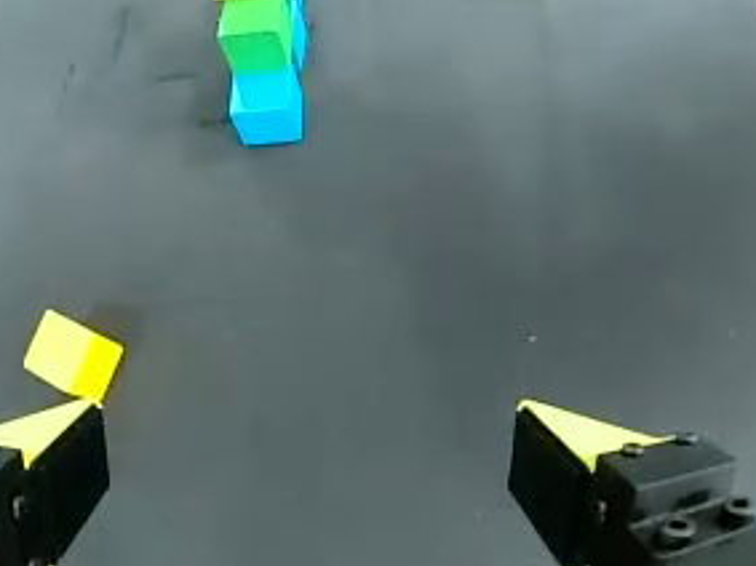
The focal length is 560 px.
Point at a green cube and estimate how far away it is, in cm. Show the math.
Location: (255, 33)
Edge pixels: (217, 34), (289, 28)
Apparent size = √((289 − 217)² + (34 − 28)²) = 72 px
Real size ≈ 3.4 cm
Distance = focal length × real size ÷ apparent size = 560 × 3.4 ÷ 72 = 26.4 cm
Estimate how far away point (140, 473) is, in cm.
22.9
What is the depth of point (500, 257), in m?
0.247
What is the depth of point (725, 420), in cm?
19.0
